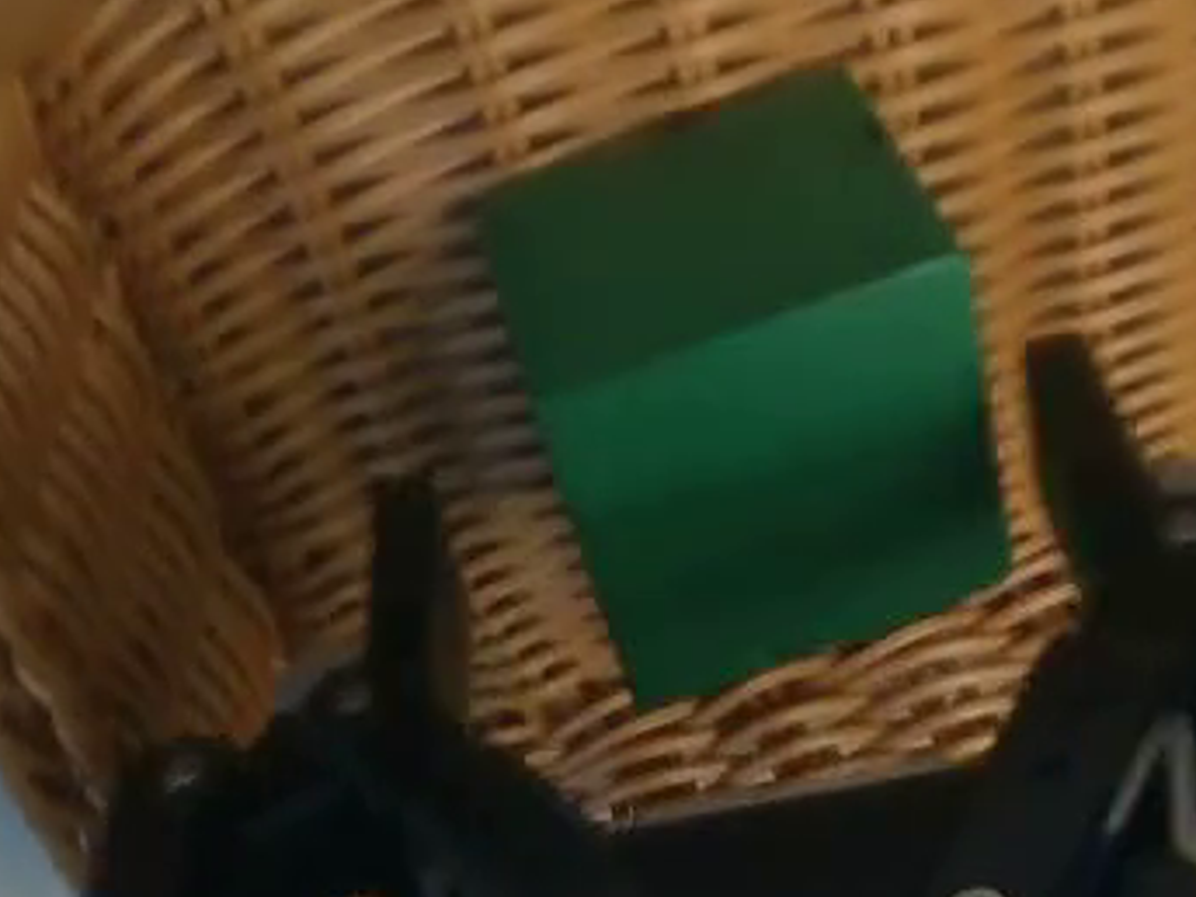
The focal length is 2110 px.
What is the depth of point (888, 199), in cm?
23.9
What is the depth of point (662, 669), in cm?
25.8
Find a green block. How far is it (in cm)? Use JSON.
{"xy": [738, 297], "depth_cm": 23.4}
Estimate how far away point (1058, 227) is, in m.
0.289
